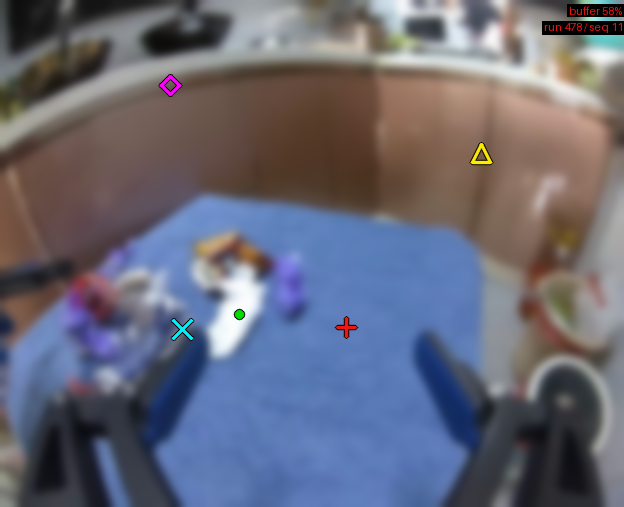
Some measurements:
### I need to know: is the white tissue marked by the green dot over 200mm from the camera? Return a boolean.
true

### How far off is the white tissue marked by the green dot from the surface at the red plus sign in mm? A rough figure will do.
The distance separating the surface at the red plus sign and the white tissue marked by the green dot is roughly 114mm.

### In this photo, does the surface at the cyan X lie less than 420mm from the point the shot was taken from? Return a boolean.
true

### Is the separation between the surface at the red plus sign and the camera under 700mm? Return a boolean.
true

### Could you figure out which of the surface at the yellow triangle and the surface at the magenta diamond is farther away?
Between the surface at the yellow triangle and the surface at the magenta diamond, the more distant from the lens is the surface at the yellow triangle.

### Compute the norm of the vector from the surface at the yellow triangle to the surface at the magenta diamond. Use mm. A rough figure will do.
Measured point to point, the surface at the yellow triangle and the surface at the magenta diamond are 945mm apart.

